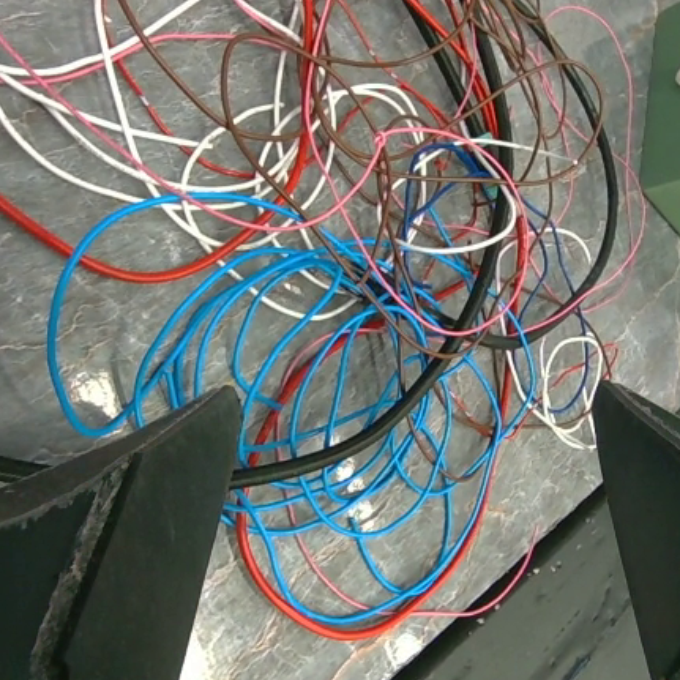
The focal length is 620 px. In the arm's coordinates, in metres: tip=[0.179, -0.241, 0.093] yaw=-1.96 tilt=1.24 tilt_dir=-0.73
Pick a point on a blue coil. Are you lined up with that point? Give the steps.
Blue coil: pixel (287, 401)
Where the gripper would land if it went straight down: (247, 419)
Gap right in the image ≈ 0.015 m
Gap up in the image ≈ 0.006 m
Image right, in the arm's axes = (cos(yaw), sin(yaw)) = (cos(-1.96), sin(-1.96)) = (-0.379, -0.925)
Image up, in the arm's axes = (-sin(yaw), cos(yaw)) = (0.925, -0.379)
Move = gap right × image right + gap up × image up = 0.015 × (-0.379, -0.925) + 0.006 × (0.925, -0.379) = (0.000, -0.016) m
Target = tip + move = (0.179, -0.241) + (0.000, -0.016) = (0.179, -0.257) m
Length of the move = √(0.000² + (-0.016)²) = 0.016 m
Lined up (within 0.02 m)? 0.016 < 0.02, so yes
